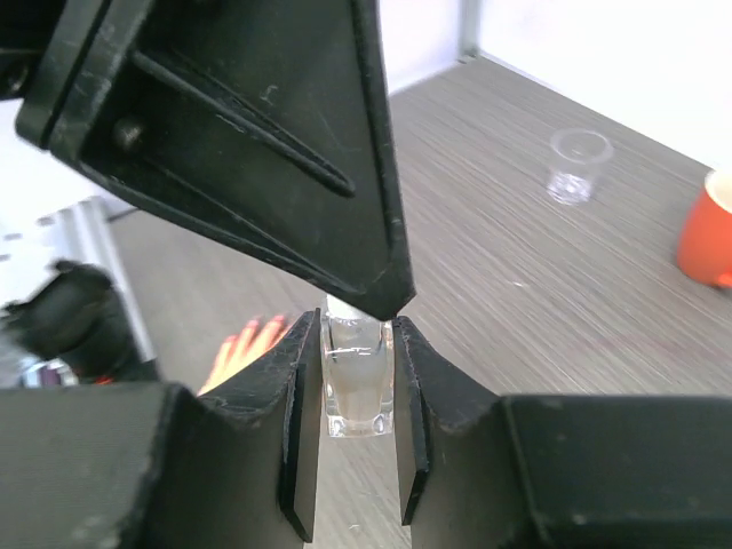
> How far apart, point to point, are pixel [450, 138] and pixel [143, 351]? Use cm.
50.4cm.
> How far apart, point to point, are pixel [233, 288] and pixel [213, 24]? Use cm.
47.7cm.
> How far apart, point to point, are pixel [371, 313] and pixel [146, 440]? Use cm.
8.0cm.
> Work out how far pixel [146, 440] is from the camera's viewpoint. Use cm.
3.6cm.
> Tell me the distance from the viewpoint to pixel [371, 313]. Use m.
0.114m.
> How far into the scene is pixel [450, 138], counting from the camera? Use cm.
67.4cm.
